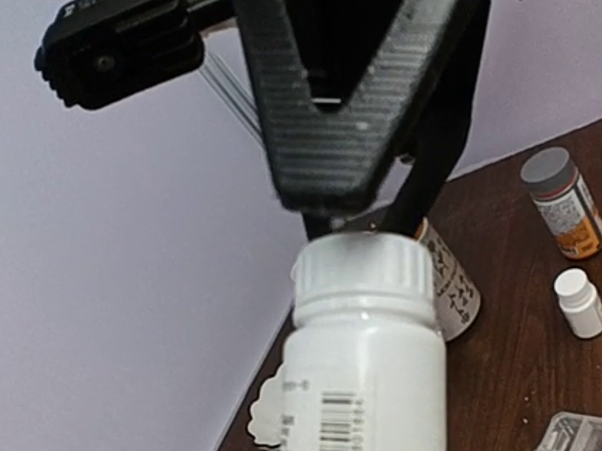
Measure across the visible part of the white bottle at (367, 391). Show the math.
Physical size ≈ 3.1 cm
Endpoints: (279, 391), (446, 391)
Size in pixels = 446 - 279 = 167 px
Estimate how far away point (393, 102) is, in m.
0.081
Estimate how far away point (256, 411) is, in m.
0.542
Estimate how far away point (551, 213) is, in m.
0.435
